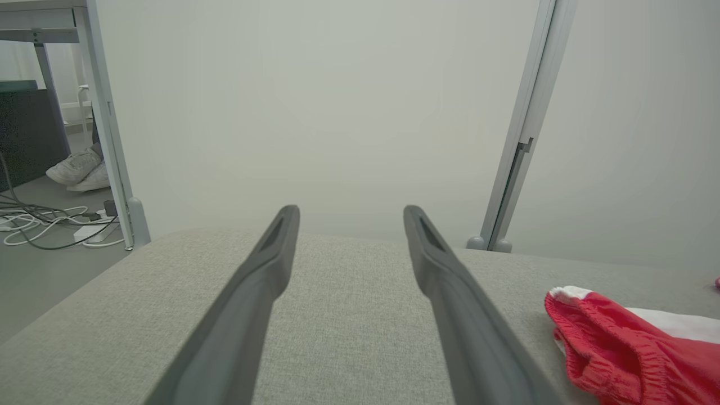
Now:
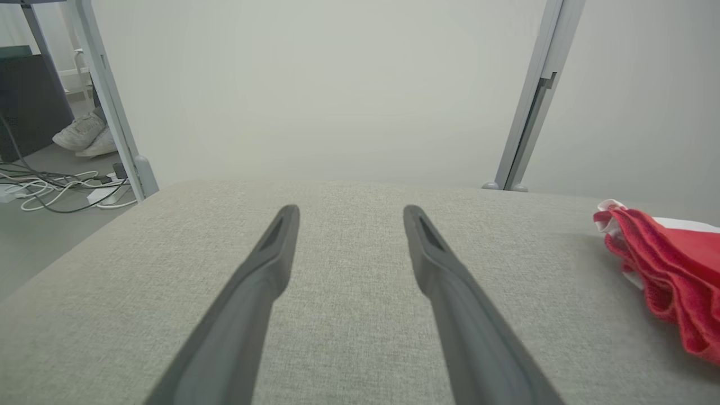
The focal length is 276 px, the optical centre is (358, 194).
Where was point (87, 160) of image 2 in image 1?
[78, 194]
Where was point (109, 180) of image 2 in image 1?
[98, 217]
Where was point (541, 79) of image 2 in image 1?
[519, 143]
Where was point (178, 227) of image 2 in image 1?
[169, 286]
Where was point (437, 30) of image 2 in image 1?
[424, 98]
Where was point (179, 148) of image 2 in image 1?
[173, 192]
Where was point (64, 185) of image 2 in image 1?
[51, 221]
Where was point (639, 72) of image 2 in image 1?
[609, 140]
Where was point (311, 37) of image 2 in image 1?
[310, 99]
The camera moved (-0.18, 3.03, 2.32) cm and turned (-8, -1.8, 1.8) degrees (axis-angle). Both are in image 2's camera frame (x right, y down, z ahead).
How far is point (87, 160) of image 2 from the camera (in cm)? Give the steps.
In image 1: (78, 194)
Lens distortion: too large to triangulate
Depth by eye ≈ 139.5 cm
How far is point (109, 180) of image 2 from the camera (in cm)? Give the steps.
In image 1: (98, 217)
Lens distortion: too large to triangulate
Depth by eye ≈ 117.5 cm
